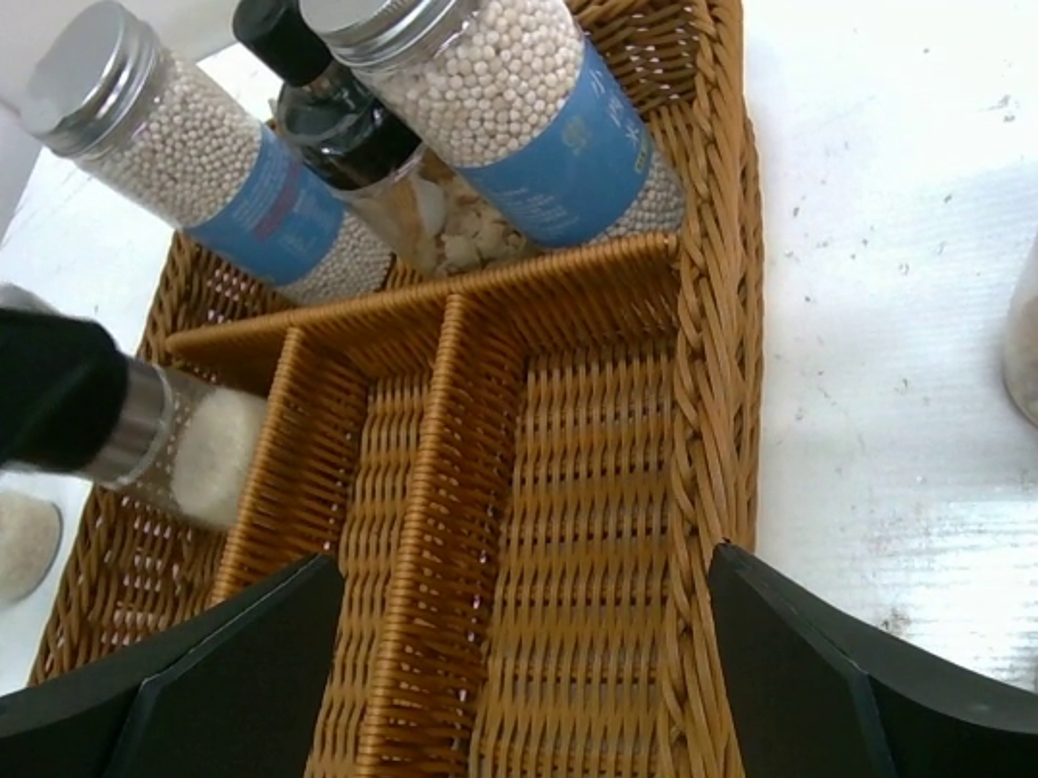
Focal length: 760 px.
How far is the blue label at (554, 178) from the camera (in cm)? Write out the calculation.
Real size: about 5.5 cm
Edge pixels: (512, 222), (629, 102)
Apparent size = sqrt((629 - 512)^2 + (222 - 102)^2) = 168 px
Distance = focal length * real size / apparent size = 760 * 5.5 / 168 = 24.9 cm
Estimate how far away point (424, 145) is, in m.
0.263
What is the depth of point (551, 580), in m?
0.278
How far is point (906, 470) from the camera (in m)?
0.240
